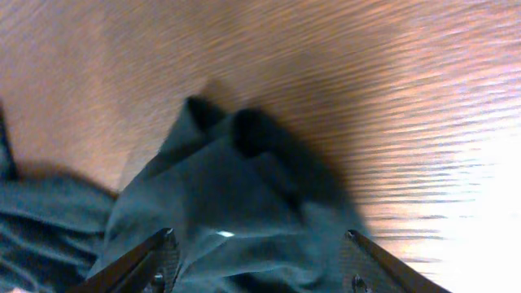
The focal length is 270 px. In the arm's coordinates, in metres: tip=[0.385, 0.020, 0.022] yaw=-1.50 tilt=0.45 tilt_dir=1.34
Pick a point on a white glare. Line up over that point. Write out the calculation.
White glare: at (488, 211)
Spot straight below the gripper: (280, 211)
Error right in the image ~ 0.072 m
Error up in the image ~ 0.014 m
Image right, in the arm's axes = (cos(yaw), sin(yaw)) = (cos(-1.50), sin(-1.50)) = (0.071, -0.997)
Image up, in the arm's axes = (-sin(yaw), cos(yaw)) = (0.997, 0.071)
Move = error right * image right + error up * image up = 0.072 * (0.071, -0.997) + 0.014 * (0.997, 0.071) = (0.019, -0.071) m
Goal = tip + move = (0.385, 0.020) + (0.019, -0.071) = (0.404, -0.051) m
Distance to move = sqrt(0.019**2 + (-0.071)**2) = 0.073 m
Lined up before moving (within 0.02 m)? 0.073 >= 0.02, so no
